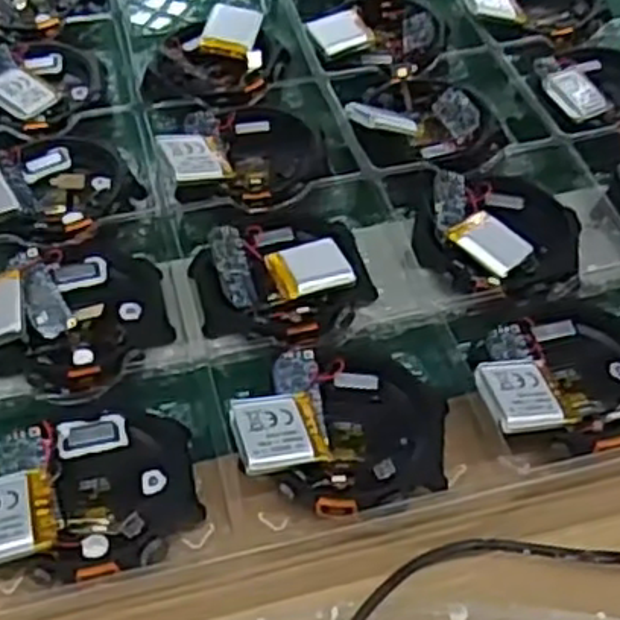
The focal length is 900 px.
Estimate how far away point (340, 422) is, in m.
0.235
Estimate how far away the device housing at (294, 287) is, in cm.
27.8
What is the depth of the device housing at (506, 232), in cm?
29.0
